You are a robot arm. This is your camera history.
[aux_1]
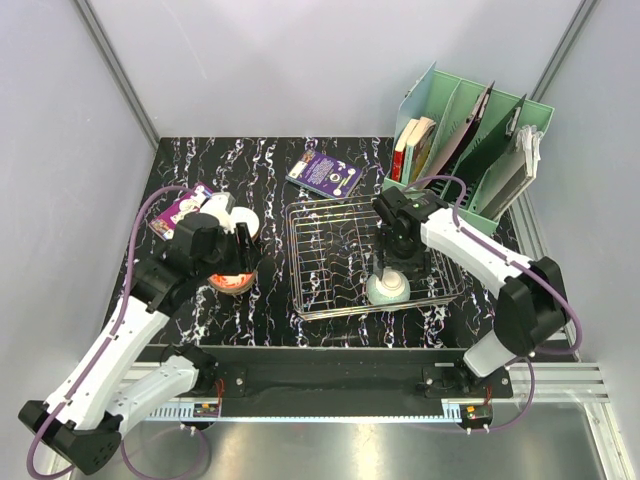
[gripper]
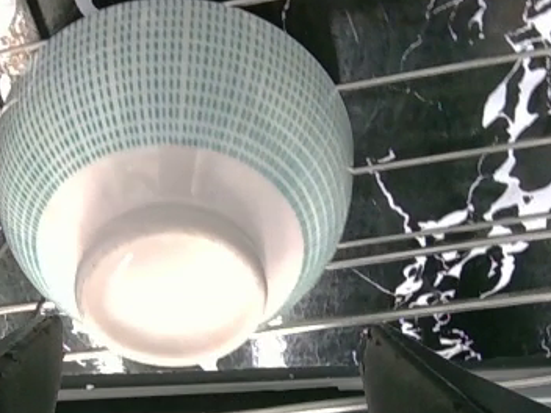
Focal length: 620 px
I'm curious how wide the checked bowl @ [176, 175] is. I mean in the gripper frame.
About 10.0 cm
